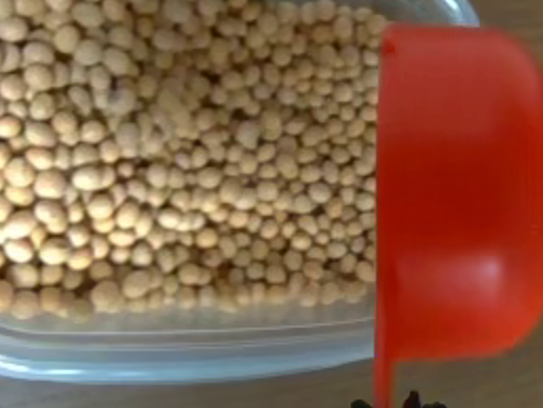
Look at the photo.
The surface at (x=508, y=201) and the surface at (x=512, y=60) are 2 centimeters apart.
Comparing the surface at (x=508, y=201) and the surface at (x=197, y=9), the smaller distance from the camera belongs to the surface at (x=508, y=201).
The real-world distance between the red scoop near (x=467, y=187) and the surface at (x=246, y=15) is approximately 12 centimeters.
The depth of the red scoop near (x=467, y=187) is 9 centimeters.
